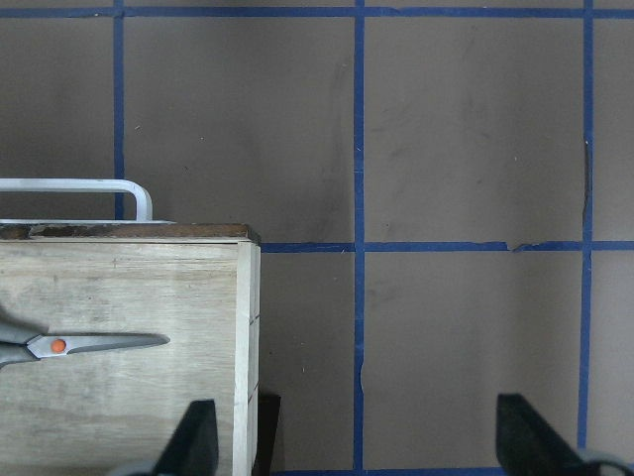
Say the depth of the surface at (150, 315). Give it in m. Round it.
Approximately 0.36m.
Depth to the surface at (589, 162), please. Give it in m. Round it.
Roughly 0.48m from the viewpoint.
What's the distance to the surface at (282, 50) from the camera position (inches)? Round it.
Roughly 18in.
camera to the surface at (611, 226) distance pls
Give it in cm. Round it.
About 48cm.
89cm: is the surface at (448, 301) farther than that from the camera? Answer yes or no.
No
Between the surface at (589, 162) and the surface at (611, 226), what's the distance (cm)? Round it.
They're about 7cm apart.
